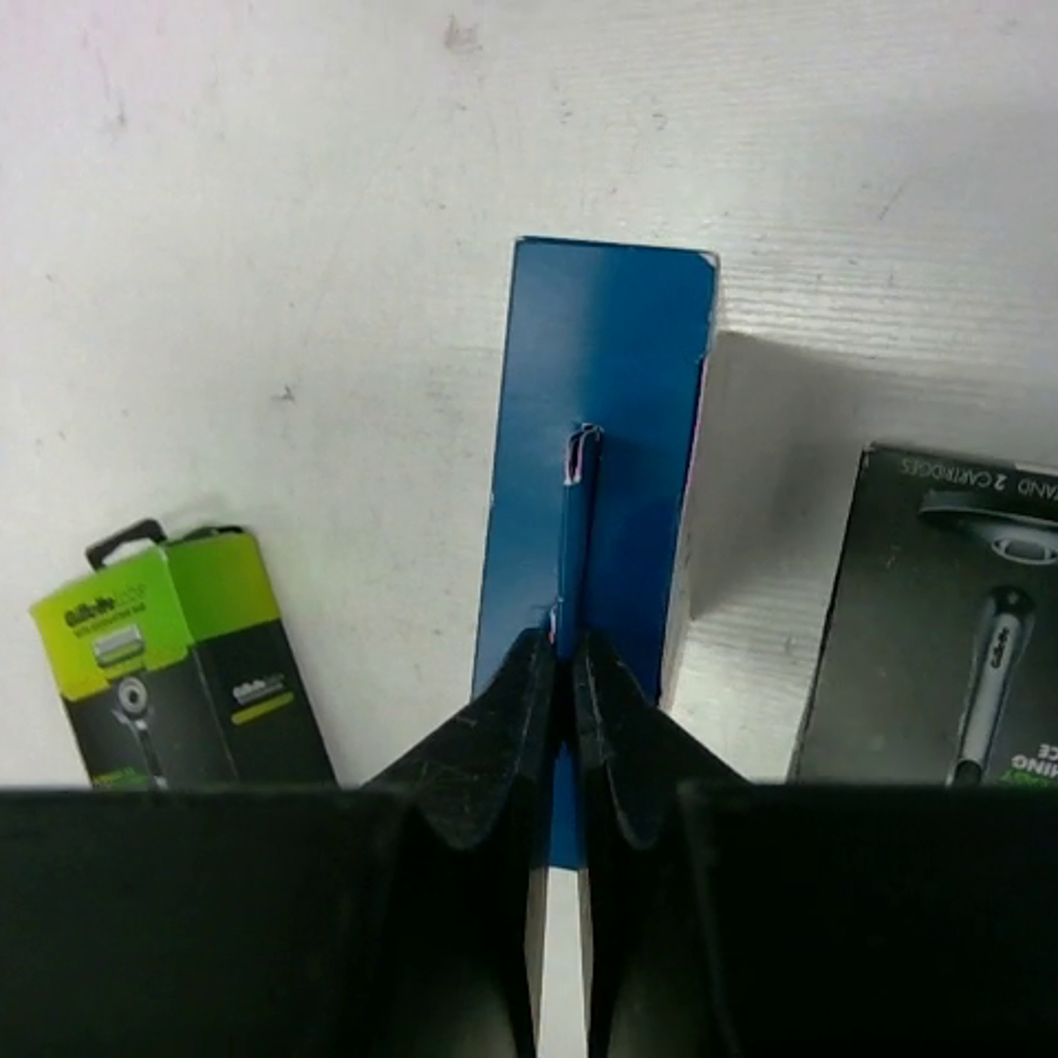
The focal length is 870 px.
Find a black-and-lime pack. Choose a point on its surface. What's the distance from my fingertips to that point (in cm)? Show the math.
Where the fingertips would meet: at (549, 635), depth ≈ 14.9 cm
Black-and-lime pack: at (166, 644), depth ≈ 38.1 cm
Forward = object depth - fingertip depth = 38.1 - 14.9 = 23.2 cm
Right of the fingertips ≈ -17.3 cm
Down from the fingertips ≈ 3.4 cm
Total distance = √(forward² + right² + down²) = √(23.2² + (-17.3)² + 3.4²) = 29.1 cm
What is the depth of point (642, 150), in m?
0.325
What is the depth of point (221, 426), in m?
0.424
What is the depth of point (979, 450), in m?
0.291
